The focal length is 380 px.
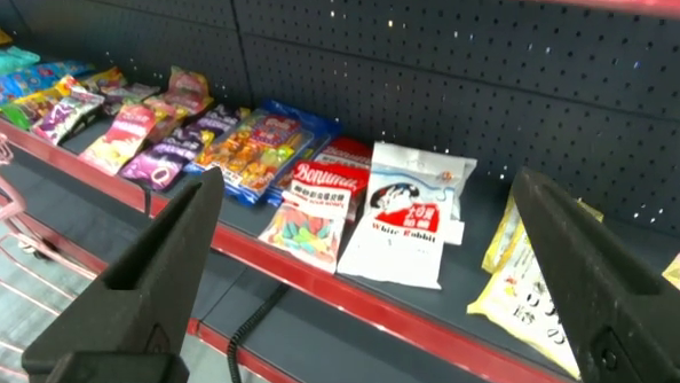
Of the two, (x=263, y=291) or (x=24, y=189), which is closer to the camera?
(x=263, y=291)

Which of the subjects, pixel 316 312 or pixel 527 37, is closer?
pixel 527 37

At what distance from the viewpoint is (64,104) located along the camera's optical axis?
80.0 centimetres

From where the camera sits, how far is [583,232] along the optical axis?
96 mm

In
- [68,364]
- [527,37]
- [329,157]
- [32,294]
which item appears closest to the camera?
[68,364]

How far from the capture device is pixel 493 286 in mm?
478

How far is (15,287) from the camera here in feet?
3.450

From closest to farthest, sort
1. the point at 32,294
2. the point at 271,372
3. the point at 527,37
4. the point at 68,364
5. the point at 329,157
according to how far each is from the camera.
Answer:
the point at 68,364, the point at 527,37, the point at 329,157, the point at 271,372, the point at 32,294

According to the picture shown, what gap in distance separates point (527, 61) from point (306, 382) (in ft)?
2.361

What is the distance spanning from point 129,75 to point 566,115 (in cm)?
99.3

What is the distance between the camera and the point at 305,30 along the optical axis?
2.106ft

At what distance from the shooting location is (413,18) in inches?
21.46

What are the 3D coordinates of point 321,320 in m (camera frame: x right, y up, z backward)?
(-0.043, -0.300, -0.874)

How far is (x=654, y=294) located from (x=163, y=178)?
0.686m

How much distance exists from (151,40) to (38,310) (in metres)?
0.776

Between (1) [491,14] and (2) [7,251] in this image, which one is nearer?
(1) [491,14]

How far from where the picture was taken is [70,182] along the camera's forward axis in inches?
48.08

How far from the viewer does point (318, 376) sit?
31.33 inches

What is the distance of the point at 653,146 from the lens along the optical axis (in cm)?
50.3

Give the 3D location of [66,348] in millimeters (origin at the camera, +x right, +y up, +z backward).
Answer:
(-47, -27, -64)

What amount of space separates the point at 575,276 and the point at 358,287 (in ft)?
1.422

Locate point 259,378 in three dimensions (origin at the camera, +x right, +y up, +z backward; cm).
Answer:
(-18.6, -43.5, -86.9)

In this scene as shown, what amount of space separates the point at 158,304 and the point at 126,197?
0.695m
